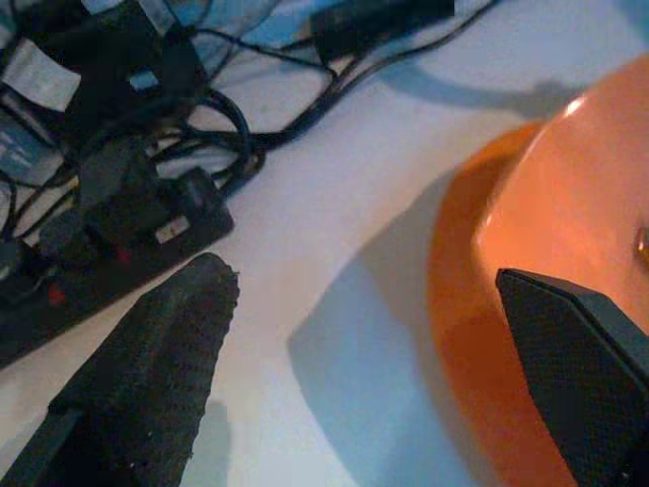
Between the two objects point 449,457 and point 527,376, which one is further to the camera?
point 449,457

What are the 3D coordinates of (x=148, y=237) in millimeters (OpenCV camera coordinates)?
(-121, -4, 284)

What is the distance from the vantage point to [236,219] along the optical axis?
0.999 feet

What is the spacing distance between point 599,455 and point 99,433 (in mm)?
76

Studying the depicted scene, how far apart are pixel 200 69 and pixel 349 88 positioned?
0.612ft

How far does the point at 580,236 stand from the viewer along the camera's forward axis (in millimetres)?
178

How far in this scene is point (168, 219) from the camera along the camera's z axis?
0.287m

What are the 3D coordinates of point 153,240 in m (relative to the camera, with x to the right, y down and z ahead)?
(-0.117, -0.002, 0.284)

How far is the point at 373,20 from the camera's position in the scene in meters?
0.371

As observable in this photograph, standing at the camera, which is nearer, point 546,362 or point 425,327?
point 546,362

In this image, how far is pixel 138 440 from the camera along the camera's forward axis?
6.2cm

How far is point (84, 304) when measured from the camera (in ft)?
0.944

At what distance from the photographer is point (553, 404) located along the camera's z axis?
0.077m

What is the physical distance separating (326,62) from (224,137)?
12.8 centimetres

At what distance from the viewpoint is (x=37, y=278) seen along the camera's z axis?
28.6 centimetres

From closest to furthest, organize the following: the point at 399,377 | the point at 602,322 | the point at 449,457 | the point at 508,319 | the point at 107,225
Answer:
the point at 602,322 → the point at 508,319 → the point at 449,457 → the point at 399,377 → the point at 107,225

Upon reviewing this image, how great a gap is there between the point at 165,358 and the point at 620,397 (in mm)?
71

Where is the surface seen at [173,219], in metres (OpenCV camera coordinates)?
(-0.104, -0.017, 0.287)

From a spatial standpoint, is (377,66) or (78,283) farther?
(377,66)

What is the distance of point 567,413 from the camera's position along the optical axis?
73 mm

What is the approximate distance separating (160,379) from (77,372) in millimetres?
12

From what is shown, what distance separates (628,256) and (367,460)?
14.5 centimetres

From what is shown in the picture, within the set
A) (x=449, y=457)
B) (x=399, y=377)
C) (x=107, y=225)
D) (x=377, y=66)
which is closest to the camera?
(x=449, y=457)
